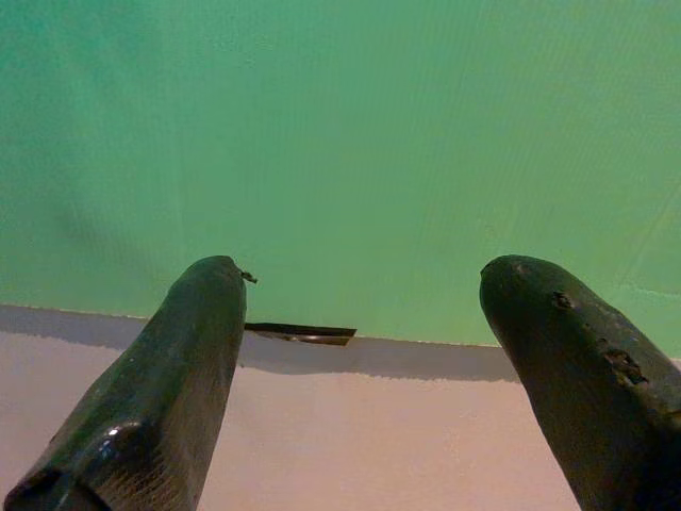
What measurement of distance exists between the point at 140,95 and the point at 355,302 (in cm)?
13.9

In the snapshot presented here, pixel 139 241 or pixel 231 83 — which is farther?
pixel 139 241

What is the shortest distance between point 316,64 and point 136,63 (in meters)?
0.070

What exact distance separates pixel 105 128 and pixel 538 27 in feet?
0.584

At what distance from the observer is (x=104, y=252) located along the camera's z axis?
21.1 cm

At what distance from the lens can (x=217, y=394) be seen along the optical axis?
7.5 cm

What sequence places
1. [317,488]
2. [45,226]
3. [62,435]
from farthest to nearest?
[317,488] → [45,226] → [62,435]

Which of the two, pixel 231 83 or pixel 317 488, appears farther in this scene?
pixel 317 488

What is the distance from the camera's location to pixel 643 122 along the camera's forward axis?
0.603 feet

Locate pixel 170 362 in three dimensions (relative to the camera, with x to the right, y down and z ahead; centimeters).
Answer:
(-2.4, 1.6, 6.2)

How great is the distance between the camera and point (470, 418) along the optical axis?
0.303m

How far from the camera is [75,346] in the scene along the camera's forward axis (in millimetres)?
257

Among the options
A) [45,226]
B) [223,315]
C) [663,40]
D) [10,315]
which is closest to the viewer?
[223,315]

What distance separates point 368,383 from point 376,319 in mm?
67

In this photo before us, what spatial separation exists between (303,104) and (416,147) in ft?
0.169

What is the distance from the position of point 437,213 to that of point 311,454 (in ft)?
0.714

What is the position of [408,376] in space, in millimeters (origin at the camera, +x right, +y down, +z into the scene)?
(43, 81, 278)

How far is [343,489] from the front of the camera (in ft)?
1.144

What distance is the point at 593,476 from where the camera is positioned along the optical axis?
69mm

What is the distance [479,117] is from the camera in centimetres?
18.1

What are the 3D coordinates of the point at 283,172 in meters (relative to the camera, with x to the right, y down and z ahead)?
(-0.026, -0.035, 0.192)

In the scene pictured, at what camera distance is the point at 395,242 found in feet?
0.695
